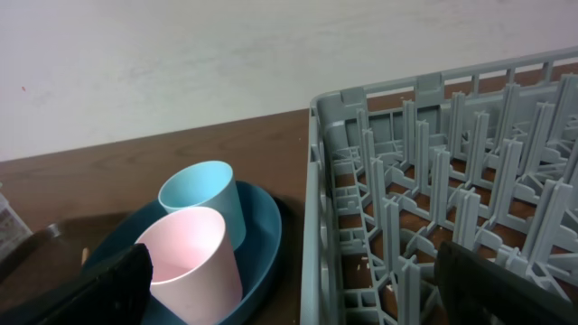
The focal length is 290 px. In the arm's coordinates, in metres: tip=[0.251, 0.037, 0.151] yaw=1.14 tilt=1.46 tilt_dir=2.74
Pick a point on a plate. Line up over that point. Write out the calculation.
Plate: pixel (266, 239)
Going straight down, the gripper lands: below the image
Offset right in the image ≈ -0.056 m
Offset up in the image ≈ 0.156 m
Image right, in the arm's axes = (cos(yaw), sin(yaw)) = (cos(1.14), sin(1.14)) = (0.418, 0.909)
Image up, in the arm's axes = (-sin(yaw), cos(yaw)) = (-0.909, 0.418)
Move = offset right × image right + offset up × image up = -0.056 × (0.418, 0.909) + 0.156 × (-0.909, 0.418) = (-0.165, 0.014) m
Goal = tip + move = (0.251, 0.037) + (-0.165, 0.014) = (0.086, 0.051) m
Distance to move = √((-0.165)² + 0.014²) = 0.166 m
Lined up before moving (within 0.02 m)? 0.166 ≥ 0.02, so no
